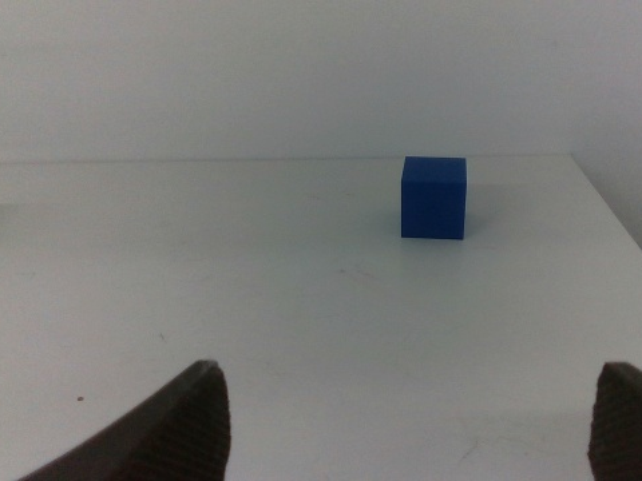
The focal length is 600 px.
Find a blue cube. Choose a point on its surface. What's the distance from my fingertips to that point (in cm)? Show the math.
Where the fingertips would meet: at (409, 406), depth ≈ 11.9 cm
Blue cube: at (434, 197), depth ≈ 46.7 cm
Ahead = object depth − fingertip depth = 46.7 − 11.9 = 34.8 cm
Right of the fingertips ≈ 4.0 cm
Down from the fingertips ≈ -6.8 cm
Distance = √(ahead² + right² + down²) = √(34.8² + 4.0² + (-6.8)²) = 35.7 cm
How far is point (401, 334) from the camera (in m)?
0.381
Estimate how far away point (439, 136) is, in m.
0.639
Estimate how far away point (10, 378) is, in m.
0.353
